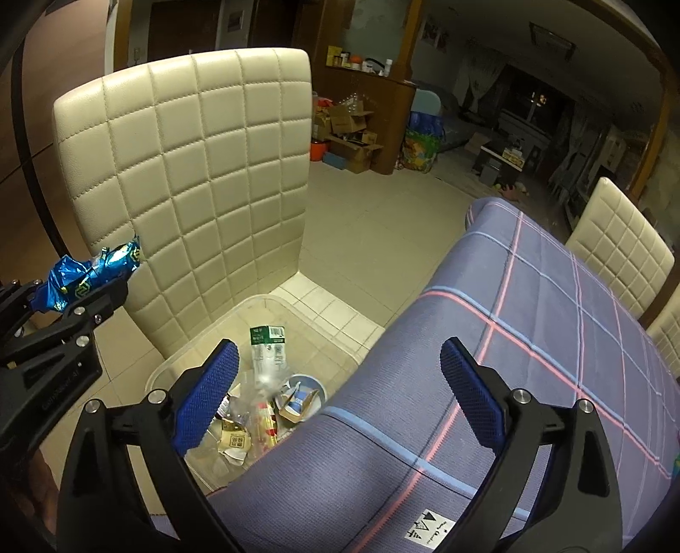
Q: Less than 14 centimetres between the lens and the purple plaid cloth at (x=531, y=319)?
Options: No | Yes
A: No
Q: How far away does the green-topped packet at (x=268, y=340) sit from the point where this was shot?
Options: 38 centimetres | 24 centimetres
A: 38 centimetres
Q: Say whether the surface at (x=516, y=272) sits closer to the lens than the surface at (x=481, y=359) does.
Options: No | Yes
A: No
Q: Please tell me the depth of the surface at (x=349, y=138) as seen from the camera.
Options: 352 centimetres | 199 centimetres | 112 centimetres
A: 199 centimetres
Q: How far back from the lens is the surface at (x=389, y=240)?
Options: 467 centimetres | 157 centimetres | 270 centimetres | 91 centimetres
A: 157 centimetres
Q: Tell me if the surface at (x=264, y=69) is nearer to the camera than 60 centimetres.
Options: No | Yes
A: Yes
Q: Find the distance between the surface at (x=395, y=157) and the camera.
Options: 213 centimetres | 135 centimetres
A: 213 centimetres
